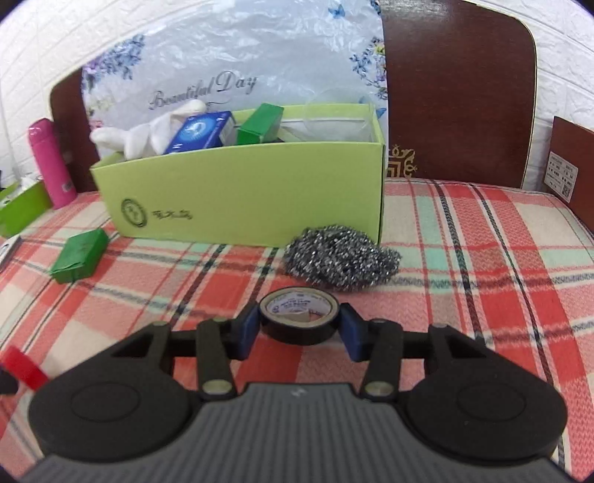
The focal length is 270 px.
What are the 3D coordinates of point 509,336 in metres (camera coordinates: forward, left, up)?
(0.134, -0.139, -0.063)

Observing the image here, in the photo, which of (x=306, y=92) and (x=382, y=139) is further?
(x=306, y=92)

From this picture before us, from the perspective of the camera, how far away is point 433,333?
8.2 centimetres

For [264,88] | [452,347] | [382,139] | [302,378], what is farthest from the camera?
[264,88]

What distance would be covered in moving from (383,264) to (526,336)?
0.388ft

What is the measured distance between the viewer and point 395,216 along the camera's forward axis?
9.89 inches

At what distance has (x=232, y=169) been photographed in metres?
0.190

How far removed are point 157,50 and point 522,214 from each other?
0.504 meters

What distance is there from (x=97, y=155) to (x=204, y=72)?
0.281 metres

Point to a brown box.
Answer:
[572, 160]

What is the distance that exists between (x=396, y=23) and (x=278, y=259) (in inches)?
11.38

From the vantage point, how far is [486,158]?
28.7cm

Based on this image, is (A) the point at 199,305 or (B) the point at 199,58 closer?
(A) the point at 199,305

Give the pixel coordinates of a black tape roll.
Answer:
[299, 316]

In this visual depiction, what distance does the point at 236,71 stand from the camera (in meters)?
0.292

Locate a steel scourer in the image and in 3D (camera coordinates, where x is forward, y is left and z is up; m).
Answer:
(342, 260), at (0.169, -0.028, -0.012)

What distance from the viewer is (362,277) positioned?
0.166 m

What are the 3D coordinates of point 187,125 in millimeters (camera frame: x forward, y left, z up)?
(264, 119, 124)

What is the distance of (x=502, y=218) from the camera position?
22.5 cm

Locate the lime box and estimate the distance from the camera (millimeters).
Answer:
(241, 193), 202 millimeters

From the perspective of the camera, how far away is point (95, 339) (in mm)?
160
